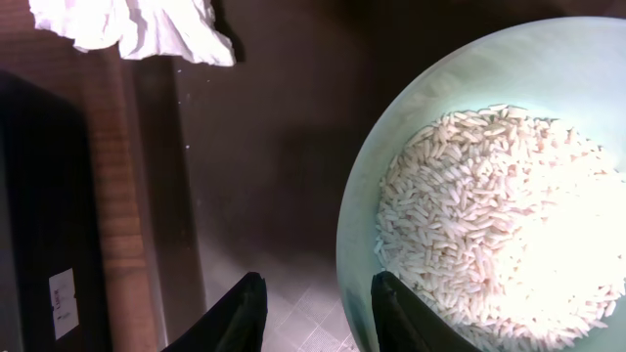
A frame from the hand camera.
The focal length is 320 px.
Sweeping sideways from the photo's centre, which direction gets you to the edge without ever passing the smooth mint-green bowl near x=546, y=66, left or right? -> left
If the smooth mint-green bowl near x=546, y=66 were pushed sideways toward the image's middle, would it go left or right? -> left
Would tapping the white tissue near x=157, y=27 from the right move it closer to the middle of the image? -> no
After a vertical flip of this frame, where would the white tissue near x=157, y=27 appear: right or left? -> left
